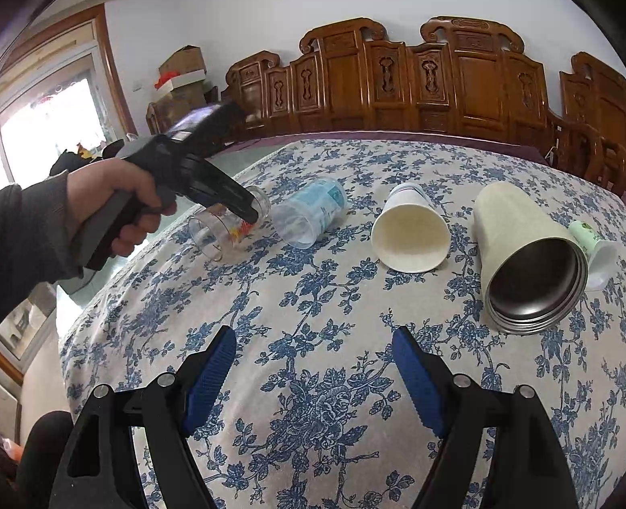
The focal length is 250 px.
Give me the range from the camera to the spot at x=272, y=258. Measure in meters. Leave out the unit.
0.282

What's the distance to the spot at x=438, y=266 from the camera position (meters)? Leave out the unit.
0.218

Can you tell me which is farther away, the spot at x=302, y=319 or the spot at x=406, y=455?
spot at x=302, y=319

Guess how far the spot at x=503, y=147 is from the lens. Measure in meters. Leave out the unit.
0.738

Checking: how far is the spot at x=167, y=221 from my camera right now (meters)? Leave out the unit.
0.473

